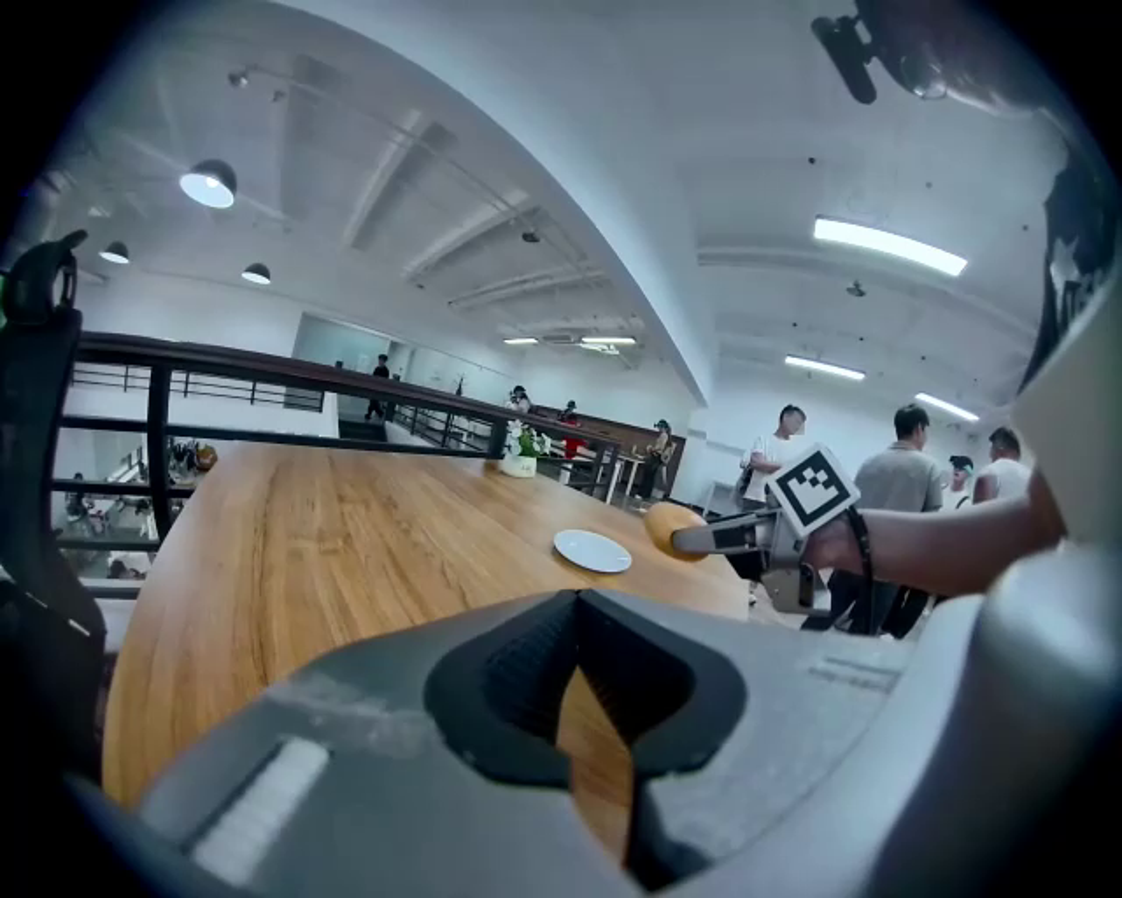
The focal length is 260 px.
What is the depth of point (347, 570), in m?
0.244
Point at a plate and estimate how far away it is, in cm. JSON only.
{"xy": [593, 551], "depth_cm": 48.8}
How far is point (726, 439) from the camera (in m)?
4.441
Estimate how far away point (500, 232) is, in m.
3.269
